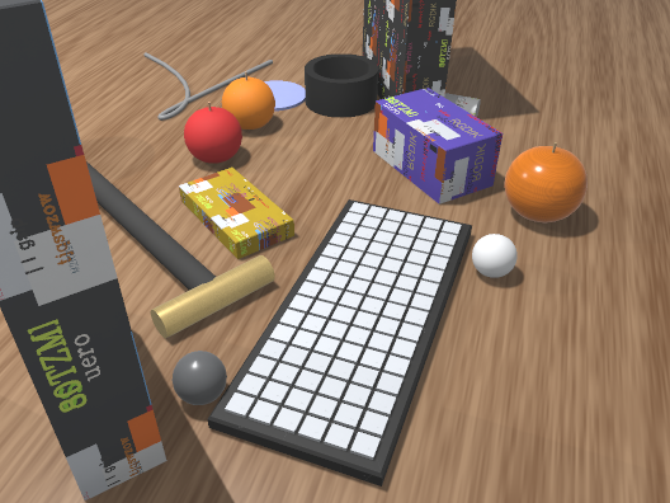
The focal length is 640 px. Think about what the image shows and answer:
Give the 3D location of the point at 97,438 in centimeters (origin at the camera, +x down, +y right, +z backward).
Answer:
(11.5, -14.7, -39.1)

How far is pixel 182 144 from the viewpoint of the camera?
79.3 cm

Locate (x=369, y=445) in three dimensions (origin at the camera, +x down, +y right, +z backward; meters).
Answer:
(0.131, 0.023, -0.433)

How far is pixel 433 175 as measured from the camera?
0.684 metres

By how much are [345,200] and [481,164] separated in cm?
14.9

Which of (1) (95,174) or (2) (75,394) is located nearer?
(2) (75,394)

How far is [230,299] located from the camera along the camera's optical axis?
0.551m

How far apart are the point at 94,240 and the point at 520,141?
2.003 ft

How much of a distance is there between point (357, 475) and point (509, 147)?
495 millimetres

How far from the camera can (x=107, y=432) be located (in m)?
0.393

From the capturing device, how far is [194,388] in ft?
1.490

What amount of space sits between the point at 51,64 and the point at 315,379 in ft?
0.962

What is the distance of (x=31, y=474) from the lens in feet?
1.414

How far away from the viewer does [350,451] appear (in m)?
0.431

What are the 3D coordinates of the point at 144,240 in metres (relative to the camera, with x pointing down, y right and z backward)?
(-0.010, -0.182, -0.608)

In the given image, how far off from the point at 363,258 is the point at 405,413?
172 millimetres

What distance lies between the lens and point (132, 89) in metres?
0.918

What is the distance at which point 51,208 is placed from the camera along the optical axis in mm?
297

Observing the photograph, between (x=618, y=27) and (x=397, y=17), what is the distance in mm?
547
